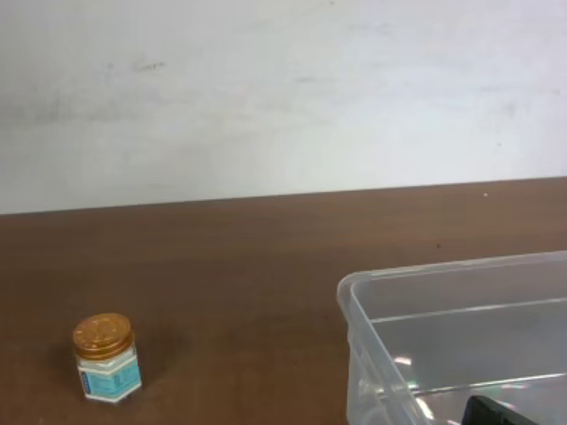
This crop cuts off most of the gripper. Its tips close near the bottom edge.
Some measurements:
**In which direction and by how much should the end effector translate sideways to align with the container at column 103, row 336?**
8 centimetres to the left.

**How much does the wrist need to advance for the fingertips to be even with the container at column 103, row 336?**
18 centimetres.

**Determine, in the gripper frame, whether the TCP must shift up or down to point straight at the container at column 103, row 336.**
Down.

